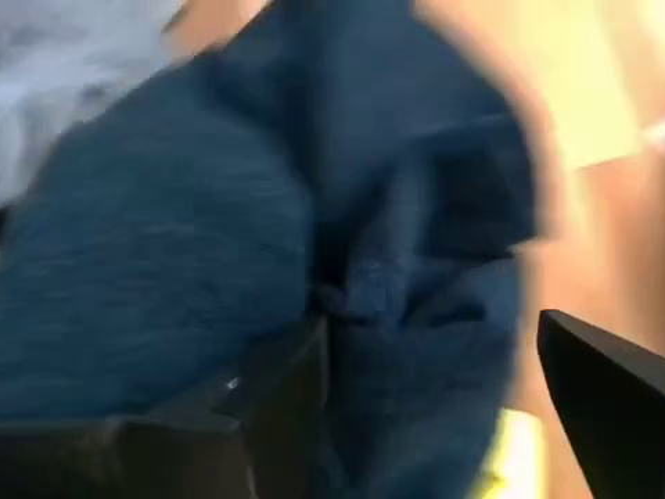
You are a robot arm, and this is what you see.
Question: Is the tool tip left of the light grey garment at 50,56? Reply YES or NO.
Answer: NO

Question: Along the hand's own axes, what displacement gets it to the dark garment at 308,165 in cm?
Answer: left by 3, up by 4 and forward by 0

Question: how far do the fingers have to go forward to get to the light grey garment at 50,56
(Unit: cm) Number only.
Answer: 11

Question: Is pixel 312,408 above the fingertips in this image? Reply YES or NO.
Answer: NO

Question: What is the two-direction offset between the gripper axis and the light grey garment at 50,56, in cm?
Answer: left by 16 and up by 7

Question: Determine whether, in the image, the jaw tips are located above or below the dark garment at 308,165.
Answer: below

